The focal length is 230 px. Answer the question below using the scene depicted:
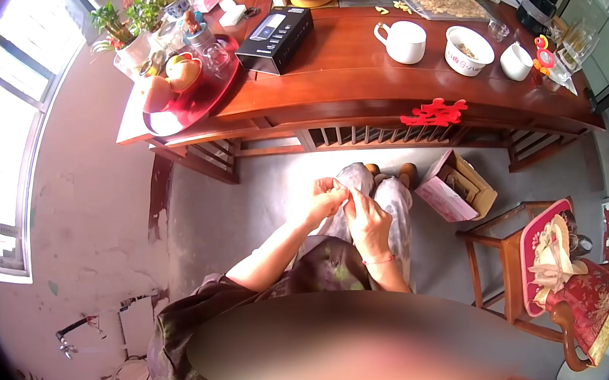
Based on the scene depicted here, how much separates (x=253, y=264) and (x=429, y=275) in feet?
3.039

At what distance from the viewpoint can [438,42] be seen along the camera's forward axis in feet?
1.262

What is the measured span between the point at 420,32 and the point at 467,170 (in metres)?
0.711

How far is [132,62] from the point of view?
1.553ft

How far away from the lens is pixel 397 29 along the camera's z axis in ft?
1.121

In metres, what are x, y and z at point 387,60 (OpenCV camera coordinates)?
(0.180, -0.288, 0.425)

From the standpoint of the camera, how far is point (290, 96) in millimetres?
426

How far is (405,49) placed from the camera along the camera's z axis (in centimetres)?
36.2

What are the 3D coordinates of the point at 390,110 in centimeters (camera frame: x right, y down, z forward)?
(28.5, -26.3, 69.2)

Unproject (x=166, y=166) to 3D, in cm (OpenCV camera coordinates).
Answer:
(-86.3, -14.1, 124.8)

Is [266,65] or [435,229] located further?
[435,229]

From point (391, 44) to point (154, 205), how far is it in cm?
135.4

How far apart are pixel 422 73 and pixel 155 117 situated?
2.421ft

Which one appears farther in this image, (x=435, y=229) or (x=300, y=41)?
(x=435, y=229)

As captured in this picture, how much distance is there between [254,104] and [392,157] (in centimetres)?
81.7

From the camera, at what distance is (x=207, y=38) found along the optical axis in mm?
463

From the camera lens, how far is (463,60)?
1.072 ft

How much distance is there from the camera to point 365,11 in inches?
17.72

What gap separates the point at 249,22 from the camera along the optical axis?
0.518 m

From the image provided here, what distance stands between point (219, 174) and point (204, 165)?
13.4cm
